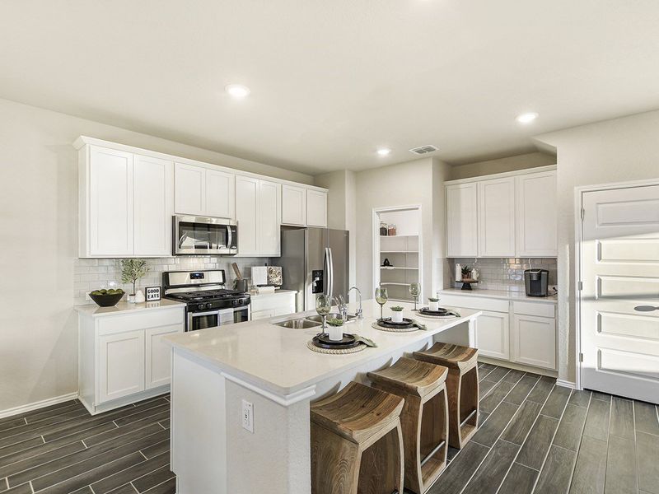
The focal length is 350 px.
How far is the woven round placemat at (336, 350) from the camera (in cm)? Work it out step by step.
Opposite edges: (306, 346), (365, 349)
True size ~ 30.2 cm
Size in the image = sqrt((365 - 306)**2 + (349 - 346)**2) = 59 px
Depth = focal length * true size / size in the image = 350 * 30.2 / 59 = 179.2 cm
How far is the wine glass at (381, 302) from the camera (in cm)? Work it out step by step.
Opposite edges: (380, 285), (380, 320)
True size ~ 26.2 cm
Size in the image = 320 - 285 = 35 px
Depth = focal length * true size / size in the image = 350 * 26.2 / 35 = 262.0 cm
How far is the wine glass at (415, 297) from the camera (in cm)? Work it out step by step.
Opposite edges: (414, 282), (414, 310)
True size ~ 22.7 cm
Size in the image = 310 - 282 = 28 px
Depth = focal length * true size / size in the image = 350 * 22.7 / 28 = 283.8 cm
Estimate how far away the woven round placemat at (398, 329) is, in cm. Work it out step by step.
Opposite edges: (371, 326), (418, 330)
True size ~ 31.0 cm
Size in the image = sqrt((418 - 371)**2 + (330 - 326)**2) = 47 px
Depth = focal length * true size / size in the image = 350 * 31.0 / 47 = 230.9 cm
